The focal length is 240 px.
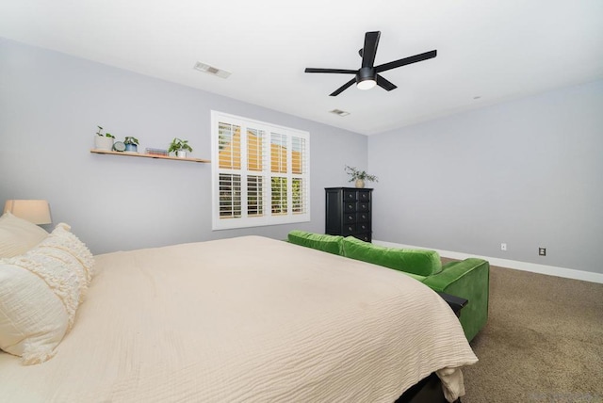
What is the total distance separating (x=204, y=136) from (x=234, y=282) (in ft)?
9.43

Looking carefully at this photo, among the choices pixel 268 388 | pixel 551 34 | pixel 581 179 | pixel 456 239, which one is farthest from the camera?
pixel 456 239

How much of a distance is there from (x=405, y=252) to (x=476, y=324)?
898mm

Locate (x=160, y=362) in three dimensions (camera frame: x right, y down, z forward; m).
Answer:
(-0.38, 0.43, 0.64)

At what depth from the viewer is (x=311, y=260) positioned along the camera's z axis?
1.61 meters

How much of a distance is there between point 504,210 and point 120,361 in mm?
5120

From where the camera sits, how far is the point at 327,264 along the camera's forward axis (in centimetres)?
151

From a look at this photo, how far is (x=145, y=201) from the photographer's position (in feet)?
10.1

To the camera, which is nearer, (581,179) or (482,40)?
(482,40)

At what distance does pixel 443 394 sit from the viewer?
1287 mm

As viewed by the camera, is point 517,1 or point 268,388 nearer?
point 268,388

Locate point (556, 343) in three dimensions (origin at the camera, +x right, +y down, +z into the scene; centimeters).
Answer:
(201, 112, 190)

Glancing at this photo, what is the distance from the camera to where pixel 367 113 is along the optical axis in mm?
4457

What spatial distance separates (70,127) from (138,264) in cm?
212

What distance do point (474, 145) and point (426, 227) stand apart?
175 cm

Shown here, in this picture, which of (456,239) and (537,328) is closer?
(537,328)

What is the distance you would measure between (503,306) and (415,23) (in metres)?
2.94

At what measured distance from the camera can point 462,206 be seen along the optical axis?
446 cm

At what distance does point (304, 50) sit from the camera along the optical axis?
255 cm

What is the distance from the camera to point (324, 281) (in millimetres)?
1234

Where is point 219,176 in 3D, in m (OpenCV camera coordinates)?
(-1.26, -0.38, 3.66)

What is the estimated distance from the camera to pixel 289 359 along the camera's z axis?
0.71 metres

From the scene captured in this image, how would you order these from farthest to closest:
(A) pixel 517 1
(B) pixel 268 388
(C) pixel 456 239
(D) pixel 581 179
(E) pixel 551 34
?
(C) pixel 456 239 > (D) pixel 581 179 > (E) pixel 551 34 > (A) pixel 517 1 > (B) pixel 268 388
